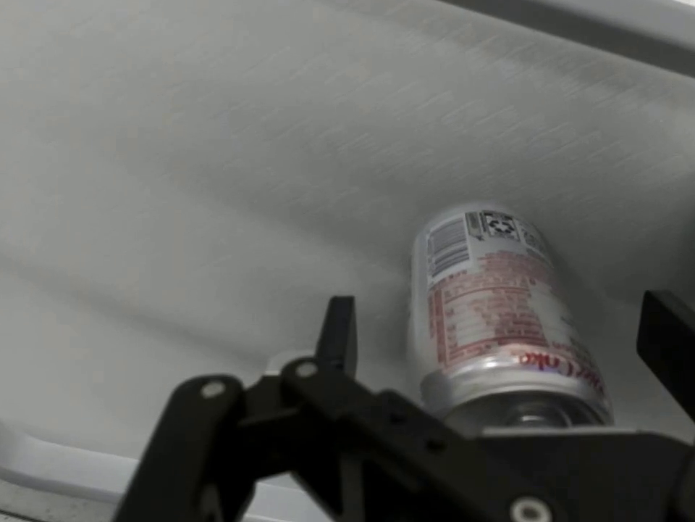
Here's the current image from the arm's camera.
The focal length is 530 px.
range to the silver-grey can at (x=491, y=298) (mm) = 153
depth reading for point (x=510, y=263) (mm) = 165
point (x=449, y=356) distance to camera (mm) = 145
